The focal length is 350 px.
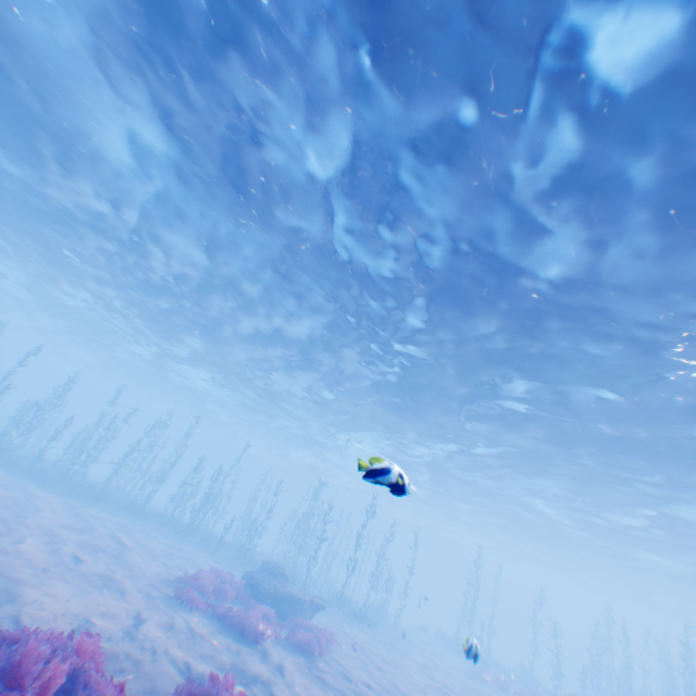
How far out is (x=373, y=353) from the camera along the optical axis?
1902cm

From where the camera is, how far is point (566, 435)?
18.6 metres

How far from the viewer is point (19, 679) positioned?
4.76m

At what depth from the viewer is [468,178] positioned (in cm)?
936

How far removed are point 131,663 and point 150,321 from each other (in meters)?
25.2

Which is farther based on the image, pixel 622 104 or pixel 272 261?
pixel 272 261

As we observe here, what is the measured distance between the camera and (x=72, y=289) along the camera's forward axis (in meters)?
28.7

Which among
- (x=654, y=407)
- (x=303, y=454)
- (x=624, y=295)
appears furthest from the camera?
(x=303, y=454)

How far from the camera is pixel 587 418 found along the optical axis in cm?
1652

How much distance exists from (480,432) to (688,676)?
24857 mm

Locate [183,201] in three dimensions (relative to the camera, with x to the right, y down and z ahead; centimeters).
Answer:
(-684, -607, 1445)

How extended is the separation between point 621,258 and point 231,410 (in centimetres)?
4269

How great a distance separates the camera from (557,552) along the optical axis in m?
42.5

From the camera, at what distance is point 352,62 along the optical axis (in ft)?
26.7

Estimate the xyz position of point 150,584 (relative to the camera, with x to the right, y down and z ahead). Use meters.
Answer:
(-7.08, 8.49, 12.48)

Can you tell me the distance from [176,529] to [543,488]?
29.2 m

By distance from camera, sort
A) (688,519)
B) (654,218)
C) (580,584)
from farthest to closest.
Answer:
1. (580,584)
2. (688,519)
3. (654,218)

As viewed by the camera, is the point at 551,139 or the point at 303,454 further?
the point at 303,454

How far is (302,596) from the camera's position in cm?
1691

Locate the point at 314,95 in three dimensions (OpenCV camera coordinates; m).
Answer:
(-0.86, -6.57, 9.05)

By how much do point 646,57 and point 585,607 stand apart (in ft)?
342

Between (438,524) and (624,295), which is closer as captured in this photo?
(624,295)

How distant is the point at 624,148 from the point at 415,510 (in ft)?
184
